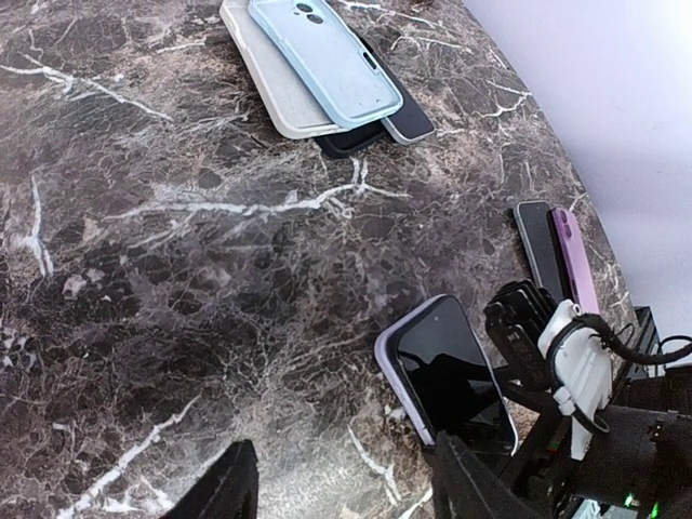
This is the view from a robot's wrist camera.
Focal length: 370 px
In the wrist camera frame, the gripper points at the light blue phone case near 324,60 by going up.
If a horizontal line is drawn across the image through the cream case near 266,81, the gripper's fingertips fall below it.
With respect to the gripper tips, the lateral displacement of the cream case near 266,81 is 2.2 in to the left.
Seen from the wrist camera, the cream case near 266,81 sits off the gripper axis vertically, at 4.2 in up.
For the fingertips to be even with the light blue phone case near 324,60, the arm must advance 9.8 in.
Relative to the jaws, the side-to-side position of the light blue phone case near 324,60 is 0.5 in to the left.
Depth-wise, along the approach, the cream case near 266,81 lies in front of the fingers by 8.5 in.
